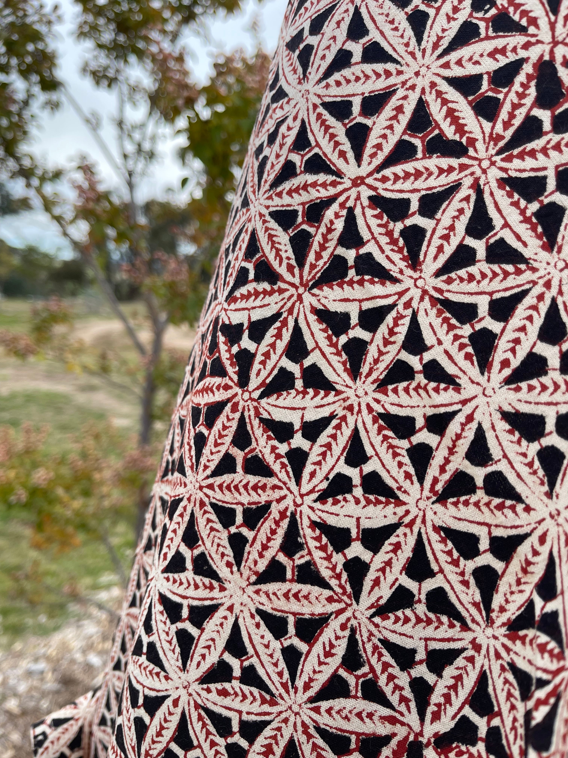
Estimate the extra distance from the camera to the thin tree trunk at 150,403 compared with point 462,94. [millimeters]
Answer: 1732
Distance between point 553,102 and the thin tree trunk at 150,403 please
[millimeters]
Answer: 2017
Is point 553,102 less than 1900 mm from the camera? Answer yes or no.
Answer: yes
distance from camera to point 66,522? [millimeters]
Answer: 2349
